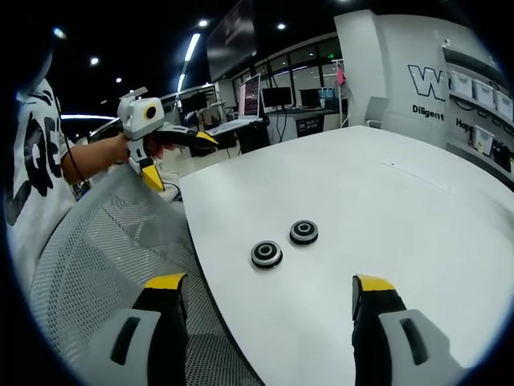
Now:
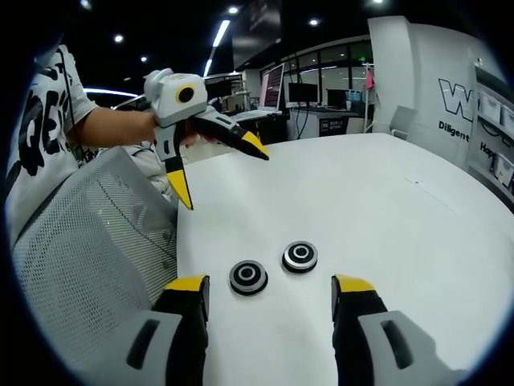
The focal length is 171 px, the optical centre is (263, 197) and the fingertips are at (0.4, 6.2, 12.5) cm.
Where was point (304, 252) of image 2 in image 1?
[307, 228]
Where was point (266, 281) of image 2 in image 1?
[281, 254]
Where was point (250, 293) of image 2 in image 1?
[269, 266]
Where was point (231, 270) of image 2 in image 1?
[252, 250]
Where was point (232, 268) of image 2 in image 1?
[252, 248]
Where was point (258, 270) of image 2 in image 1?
[274, 247]
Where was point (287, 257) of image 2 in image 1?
[293, 233]
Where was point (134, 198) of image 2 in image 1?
[147, 209]
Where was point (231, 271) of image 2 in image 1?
[252, 250]
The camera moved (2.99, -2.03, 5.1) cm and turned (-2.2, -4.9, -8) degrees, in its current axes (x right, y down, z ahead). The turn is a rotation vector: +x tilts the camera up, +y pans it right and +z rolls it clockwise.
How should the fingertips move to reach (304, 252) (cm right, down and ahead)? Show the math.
Same point in image 1: (307, 228)
Lens distortion: too large to triangulate
Depth ≈ 19.6 cm
Right of the camera ≈ 5.0 cm
Down from the camera ≈ 6.7 cm
Offset = (right, down, depth) - fingertips = (5.0, 6.7, 19.6) - (0.4, 6.2, 12.5) = (4.6, 0.5, 7.1) cm
Would closing now pinch that exact spot? no
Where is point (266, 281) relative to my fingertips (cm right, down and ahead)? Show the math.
Same point in image 1: (281, 254)
Lens distortion: too large to triangulate
Depth ≈ 17.7 cm
Right of the camera ≈ 0.3 cm
Down from the camera ≈ 9.5 cm
Offset = (right, down, depth) - fingertips = (0.3, 9.5, 17.7) - (0.4, 6.2, 12.5) = (-0.1, 3.3, 5.2) cm
Would closing now pinch that exact spot? no
